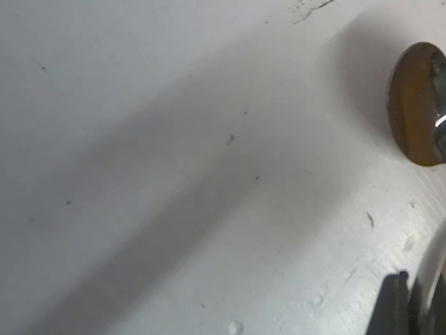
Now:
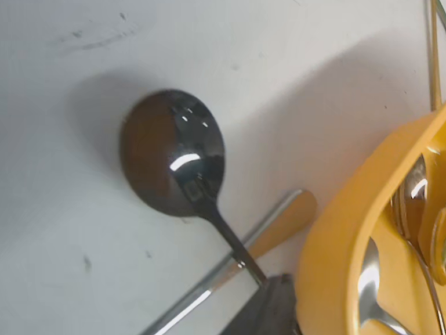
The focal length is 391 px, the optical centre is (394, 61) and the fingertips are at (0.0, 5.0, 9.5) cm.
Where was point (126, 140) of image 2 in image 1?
[389, 103]
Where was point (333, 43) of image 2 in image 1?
out of view
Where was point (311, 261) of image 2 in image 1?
out of view
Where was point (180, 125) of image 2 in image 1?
[438, 86]
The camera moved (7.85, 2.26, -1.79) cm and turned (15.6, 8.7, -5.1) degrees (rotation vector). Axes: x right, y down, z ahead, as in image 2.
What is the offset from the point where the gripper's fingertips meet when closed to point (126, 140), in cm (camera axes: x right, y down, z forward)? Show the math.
Match in image 1: (389, 103)
Lens distortion: small
With the camera's turn undone = (389, 103) rotated by (-15.6, -8.7, 5.1) degrees = (317, 215)
Parallax in x = 317 - 126 = 191 px
Pixels from centre = 317 - 394 = -77 px
Depth = (focal length * move right - pixels from centre * move ahead) / parallax = (391 * 7.85 - (-77) * (-1.79)) / 191 = (3069.35 - 137.83) / 191 = 2931.52 / 191 = 15.3 cm
Right of the camera ~ -10.6 cm
Down from the camera ~ 2.9 cm
From the fingertips = (right, down, depth) - fingertips = (-10.6, 2.9, 15.3) - (0.0, 5.0, 9.5) = (-10.6, -2.1, 5.8) cm
Between the fingers? no
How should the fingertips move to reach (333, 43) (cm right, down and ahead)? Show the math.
Match in image 1: out of view, so can't triangulate
Depth by eye ~ 25.5 cm
Right of the camera = (x - centre x) * depth / focal length = (333 - 394) * 25.5 / 391 = -4.0 cm
Down from the camera = (y - centre y) * depth / focal length = (43 - 61) * 25.5 / 391 = -1.2 cm
From the fingertips = (right, down, depth) - fingertips = (-4.0, -1.2, 25.5) - (0.0, 5.0, 9.5) = (-4.0, -6.2, 16.0) cm
Between the fingers? no
